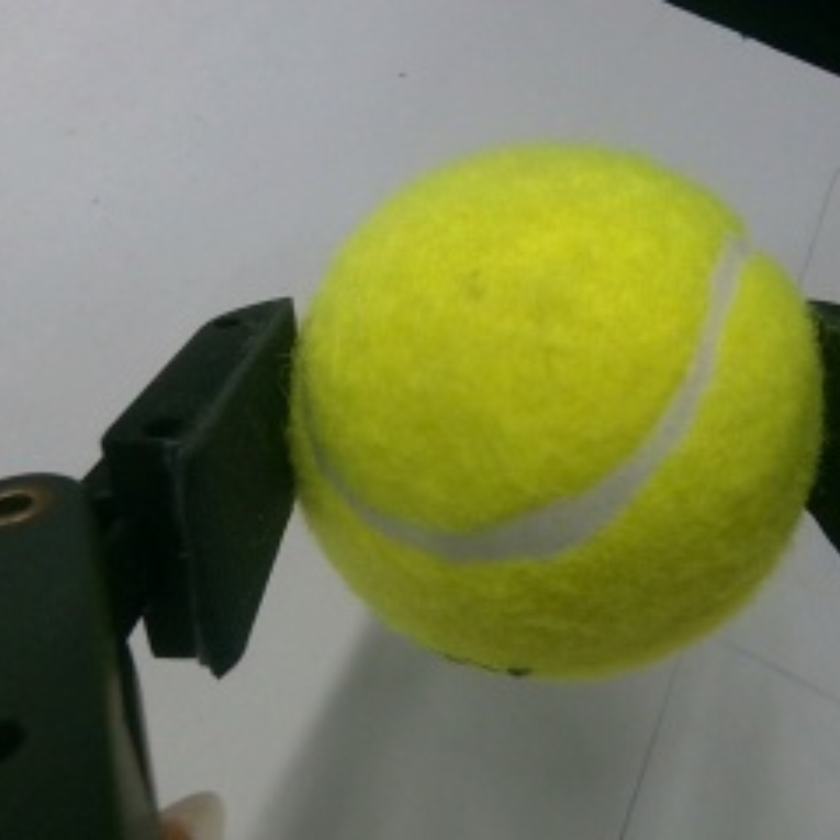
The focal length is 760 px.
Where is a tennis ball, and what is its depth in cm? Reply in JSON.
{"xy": [554, 411], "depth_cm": 7.6}
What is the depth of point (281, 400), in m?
0.10
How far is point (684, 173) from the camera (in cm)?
25.8
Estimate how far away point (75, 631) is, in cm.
5.8
